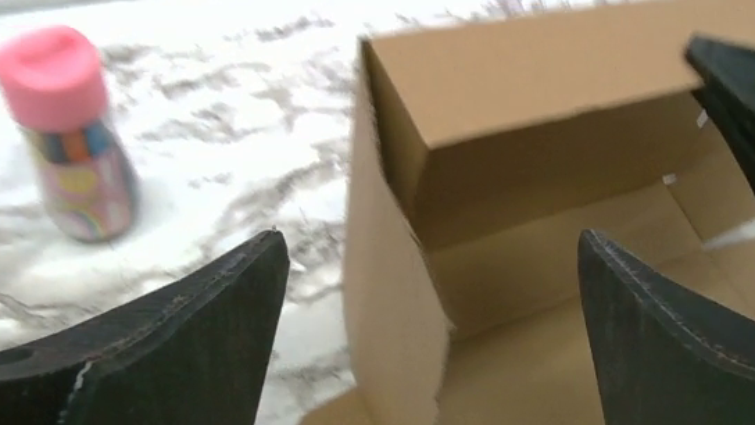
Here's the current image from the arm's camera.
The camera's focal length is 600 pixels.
Is it more than 18 cm in a straight line from the gripper's fingertips to the cardboard at (529, 109)? Reply YES or NO.

NO

Moving the cardboard at (529, 109) toward the pink cap at (47, 64): is that a move to the left or to the right in this view?

left

